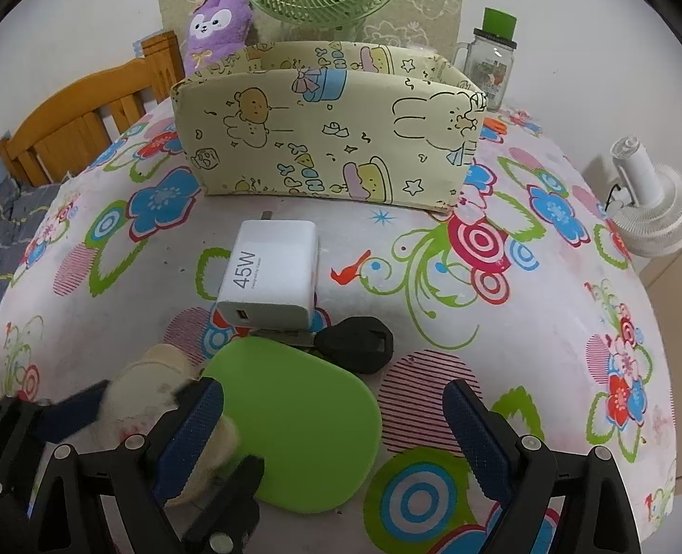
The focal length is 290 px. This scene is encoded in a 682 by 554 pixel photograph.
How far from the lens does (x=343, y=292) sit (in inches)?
6.46

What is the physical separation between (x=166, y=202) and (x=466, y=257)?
0.243m

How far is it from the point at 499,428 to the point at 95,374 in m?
0.212

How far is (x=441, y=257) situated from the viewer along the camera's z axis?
18.2 centimetres

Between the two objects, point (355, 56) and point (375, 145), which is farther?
point (355, 56)

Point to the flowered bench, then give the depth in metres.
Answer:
(546, 337), 0.149 metres

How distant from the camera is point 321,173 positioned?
185mm

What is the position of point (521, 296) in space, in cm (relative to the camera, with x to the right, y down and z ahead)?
(12.1, 1.0, 16.7)

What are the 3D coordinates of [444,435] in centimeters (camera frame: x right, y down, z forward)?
(5.1, 7.6, 11.8)

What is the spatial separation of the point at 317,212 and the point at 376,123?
77 millimetres

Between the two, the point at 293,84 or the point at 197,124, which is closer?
the point at 293,84

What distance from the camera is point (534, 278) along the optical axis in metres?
0.176

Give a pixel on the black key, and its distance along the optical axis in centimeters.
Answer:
(356, 349), 13.7 centimeters

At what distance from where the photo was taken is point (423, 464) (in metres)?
0.111

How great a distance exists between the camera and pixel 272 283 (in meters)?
0.136

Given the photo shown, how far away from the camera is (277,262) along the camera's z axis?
0.470 feet

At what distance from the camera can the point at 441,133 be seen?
0.149m

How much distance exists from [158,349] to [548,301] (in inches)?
9.56

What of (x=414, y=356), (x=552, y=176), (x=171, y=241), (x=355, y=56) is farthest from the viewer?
(x=552, y=176)
